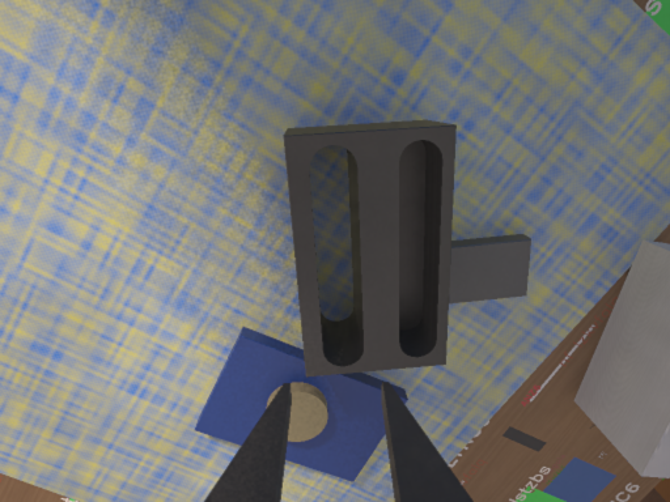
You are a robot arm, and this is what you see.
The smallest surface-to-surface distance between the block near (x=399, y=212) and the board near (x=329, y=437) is 1.4 cm.
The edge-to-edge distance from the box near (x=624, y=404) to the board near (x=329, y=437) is 12.8 cm.
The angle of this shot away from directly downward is 20 deg.
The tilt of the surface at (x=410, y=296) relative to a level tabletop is 0 deg.
